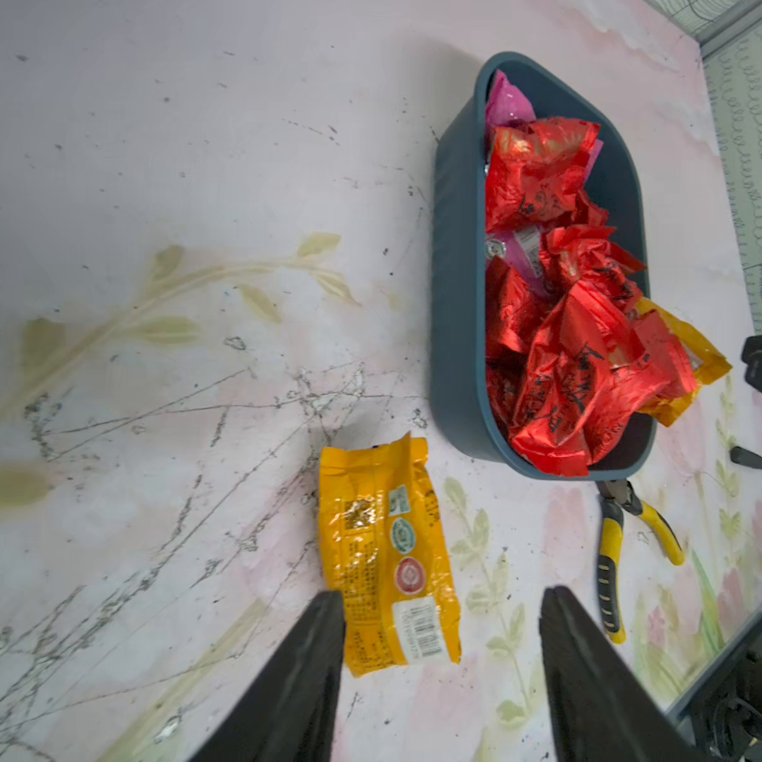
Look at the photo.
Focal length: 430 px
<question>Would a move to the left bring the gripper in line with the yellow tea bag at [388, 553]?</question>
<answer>yes</answer>
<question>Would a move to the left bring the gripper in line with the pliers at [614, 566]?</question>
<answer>no</answer>
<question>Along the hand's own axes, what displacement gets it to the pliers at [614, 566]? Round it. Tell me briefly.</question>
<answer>It's 13 centimetres right, 19 centimetres down and 17 centimetres forward.</answer>
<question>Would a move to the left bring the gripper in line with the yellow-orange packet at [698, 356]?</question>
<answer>no</answer>
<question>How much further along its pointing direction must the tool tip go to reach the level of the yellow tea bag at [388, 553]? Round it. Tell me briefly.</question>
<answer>Around 8 centimetres forward.</answer>
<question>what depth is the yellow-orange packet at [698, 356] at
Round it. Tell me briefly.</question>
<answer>Maybe 26 centimetres.</answer>
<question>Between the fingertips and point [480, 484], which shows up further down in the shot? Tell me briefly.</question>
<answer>The fingertips are further down in the shot.</answer>
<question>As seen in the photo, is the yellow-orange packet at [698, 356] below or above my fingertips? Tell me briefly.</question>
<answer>The yellow-orange packet at [698, 356] appears above the fingertips in the photo.</answer>
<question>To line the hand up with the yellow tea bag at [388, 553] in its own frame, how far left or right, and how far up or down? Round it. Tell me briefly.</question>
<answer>Move the gripper 3 centimetres left and 7 centimetres down.</answer>
